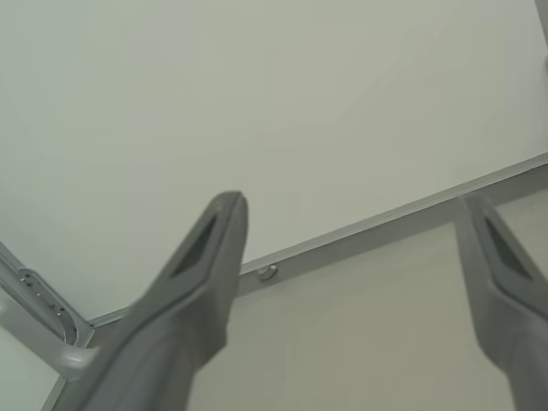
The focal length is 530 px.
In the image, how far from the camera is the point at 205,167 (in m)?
0.796

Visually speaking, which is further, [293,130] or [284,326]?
[284,326]

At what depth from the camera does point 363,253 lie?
0.876 m

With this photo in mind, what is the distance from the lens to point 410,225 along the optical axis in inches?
33.69

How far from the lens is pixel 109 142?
0.789 metres

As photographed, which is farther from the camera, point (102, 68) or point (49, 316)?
point (49, 316)

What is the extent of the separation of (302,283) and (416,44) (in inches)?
17.44

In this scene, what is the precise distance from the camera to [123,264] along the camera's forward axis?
3.036 feet

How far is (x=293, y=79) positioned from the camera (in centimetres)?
70.1

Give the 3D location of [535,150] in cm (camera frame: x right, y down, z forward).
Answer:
(38.2, -7.8, 71.9)

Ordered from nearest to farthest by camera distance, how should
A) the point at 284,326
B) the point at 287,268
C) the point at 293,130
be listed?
the point at 293,130, the point at 284,326, the point at 287,268

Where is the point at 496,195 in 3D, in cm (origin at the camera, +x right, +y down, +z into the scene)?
(34.9, -1.4, 78.5)

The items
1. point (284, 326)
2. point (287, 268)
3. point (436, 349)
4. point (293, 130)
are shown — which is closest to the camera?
point (436, 349)

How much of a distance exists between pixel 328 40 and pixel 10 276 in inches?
25.26

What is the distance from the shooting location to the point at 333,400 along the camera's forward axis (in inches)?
26.90

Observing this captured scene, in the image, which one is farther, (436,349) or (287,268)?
(287,268)

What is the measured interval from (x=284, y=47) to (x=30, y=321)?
0.581m

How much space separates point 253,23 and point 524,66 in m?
0.362

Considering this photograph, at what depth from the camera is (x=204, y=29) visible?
67.6cm

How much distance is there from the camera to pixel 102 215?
2.850ft

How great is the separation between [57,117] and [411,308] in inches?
22.49

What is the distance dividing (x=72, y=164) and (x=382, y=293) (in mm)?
504

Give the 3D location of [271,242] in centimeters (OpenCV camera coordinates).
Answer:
(0.0, 6.0, 86.8)
